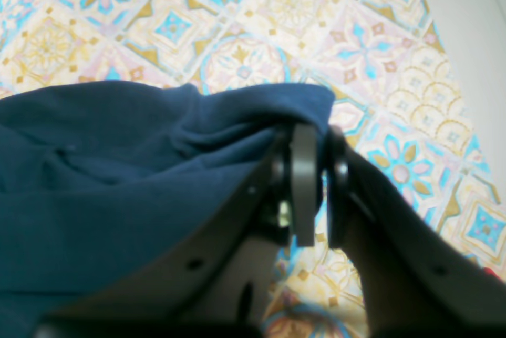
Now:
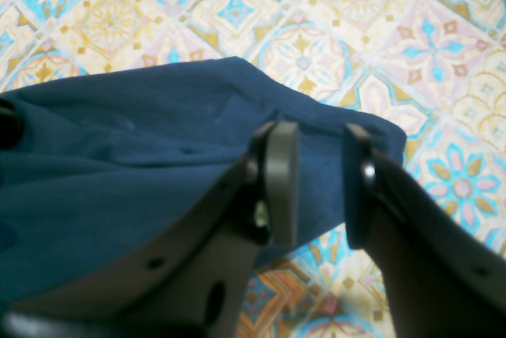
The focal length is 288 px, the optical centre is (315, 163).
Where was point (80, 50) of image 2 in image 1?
[19, 80]
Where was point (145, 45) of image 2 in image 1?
[81, 67]
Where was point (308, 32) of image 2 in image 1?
[246, 43]
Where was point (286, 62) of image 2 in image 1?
[227, 73]
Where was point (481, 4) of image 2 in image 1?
[403, 6]
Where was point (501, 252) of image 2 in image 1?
[439, 229]
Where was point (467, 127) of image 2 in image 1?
[401, 118]
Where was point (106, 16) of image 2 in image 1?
[42, 42]
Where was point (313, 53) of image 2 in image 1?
[252, 63]
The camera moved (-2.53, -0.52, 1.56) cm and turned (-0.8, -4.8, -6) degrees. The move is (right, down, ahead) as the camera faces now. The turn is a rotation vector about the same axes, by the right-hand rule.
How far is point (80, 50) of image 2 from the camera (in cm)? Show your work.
Match in image 1: (19, 80)
Lens distortion: small
Corrected for the turn = (19, 80) rotated by (0.8, 4.8, 6) degrees = (73, 55)
Disparity in x = 73 - 80 = -7 px, too small to triangulate
Estimated depth ≈ 27.3 cm
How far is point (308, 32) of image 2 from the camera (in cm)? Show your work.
Match in image 1: (246, 43)
Lens distortion: small
Corrected for the turn = (246, 43) rotated by (0.8, 4.8, 6) degrees = (284, 35)
Disparity in x = 284 - 308 = -24 px
Pixels from centre = 284 - 315 = -31 px
Depth = (focal length × move right - pixels from centre × move ahead) / disparity = (288 × (-2.53) - (-31) × 1.56) / (-24) = (-728.64 - (-48.36)) / (-24) = -680.28 / (-24) = 28.3 cm
